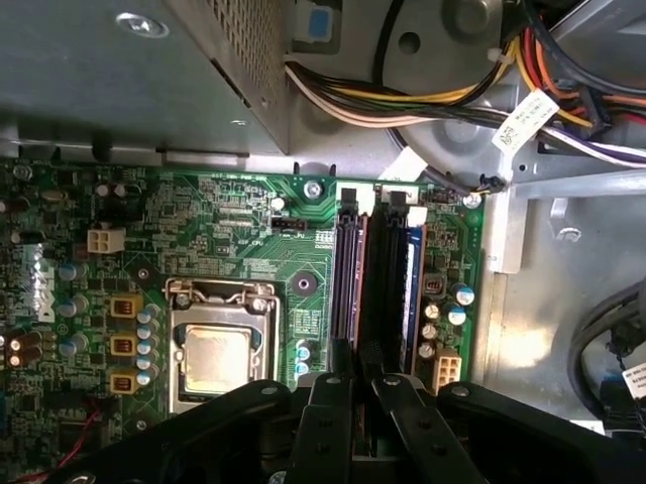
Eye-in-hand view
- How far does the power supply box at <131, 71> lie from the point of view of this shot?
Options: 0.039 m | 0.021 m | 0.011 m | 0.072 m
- 0.072 m
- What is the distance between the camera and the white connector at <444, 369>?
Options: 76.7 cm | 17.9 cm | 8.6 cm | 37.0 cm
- 17.9 cm
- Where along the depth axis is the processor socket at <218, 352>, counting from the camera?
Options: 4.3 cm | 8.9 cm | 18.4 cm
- 18.4 cm
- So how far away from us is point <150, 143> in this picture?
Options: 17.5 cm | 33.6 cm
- 17.5 cm
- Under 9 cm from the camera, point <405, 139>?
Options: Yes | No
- No
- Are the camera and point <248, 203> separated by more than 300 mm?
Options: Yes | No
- No
